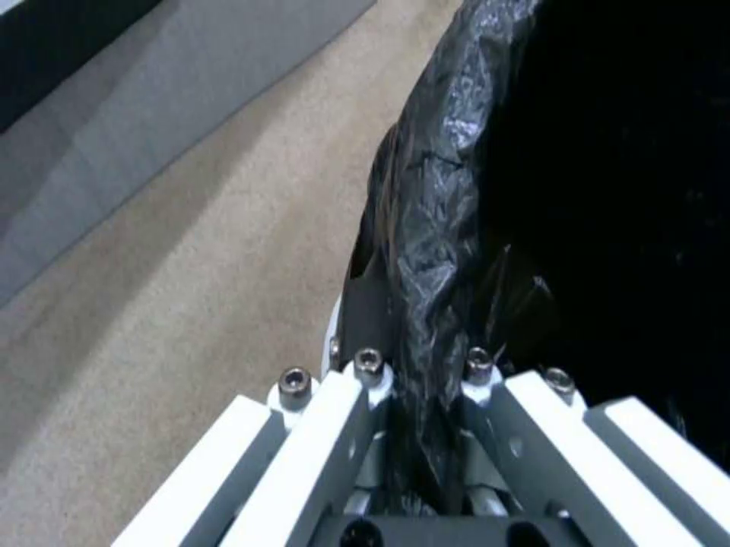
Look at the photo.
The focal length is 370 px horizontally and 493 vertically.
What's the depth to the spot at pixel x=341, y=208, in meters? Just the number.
0.564
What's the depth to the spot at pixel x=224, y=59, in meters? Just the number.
0.557
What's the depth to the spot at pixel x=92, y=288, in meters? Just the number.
0.485
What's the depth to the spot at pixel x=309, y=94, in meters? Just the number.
0.663
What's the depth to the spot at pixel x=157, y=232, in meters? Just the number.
0.525
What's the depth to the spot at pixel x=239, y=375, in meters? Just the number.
0.451
